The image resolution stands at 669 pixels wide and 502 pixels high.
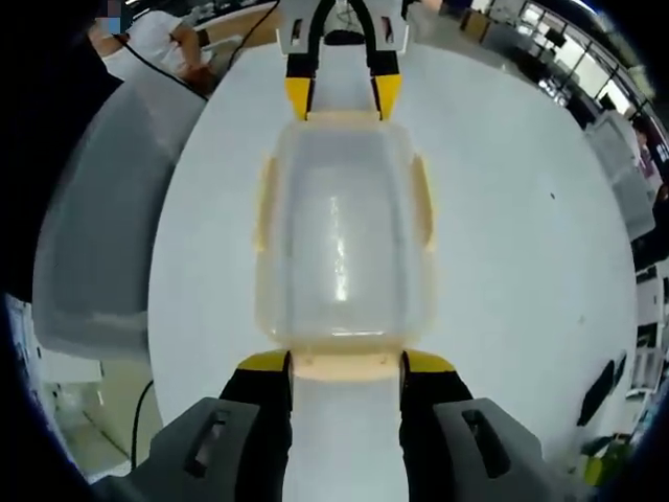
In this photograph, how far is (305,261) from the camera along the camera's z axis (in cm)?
20.0

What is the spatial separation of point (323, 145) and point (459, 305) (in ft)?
0.747

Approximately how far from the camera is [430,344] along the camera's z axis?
0.181m

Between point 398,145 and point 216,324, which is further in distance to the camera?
point 398,145

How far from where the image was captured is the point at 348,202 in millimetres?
217

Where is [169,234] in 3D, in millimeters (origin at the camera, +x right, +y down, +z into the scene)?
(-211, -24, 209)

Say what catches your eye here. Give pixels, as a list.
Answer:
- person (158, 37)

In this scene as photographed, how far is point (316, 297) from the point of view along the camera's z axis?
7.56 inches

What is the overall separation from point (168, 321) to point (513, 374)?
0.391 metres

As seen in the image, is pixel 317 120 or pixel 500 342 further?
pixel 317 120

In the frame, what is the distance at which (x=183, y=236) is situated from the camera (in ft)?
0.681

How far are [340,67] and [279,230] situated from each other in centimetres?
33.4

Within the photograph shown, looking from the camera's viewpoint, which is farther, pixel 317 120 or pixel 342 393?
pixel 317 120

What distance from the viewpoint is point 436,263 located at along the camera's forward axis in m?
0.201

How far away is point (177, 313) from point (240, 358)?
0.091m

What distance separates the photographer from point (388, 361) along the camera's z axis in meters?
0.116

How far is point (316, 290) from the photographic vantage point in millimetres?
194

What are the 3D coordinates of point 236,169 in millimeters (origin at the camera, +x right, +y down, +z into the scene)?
(-128, -102, 230)
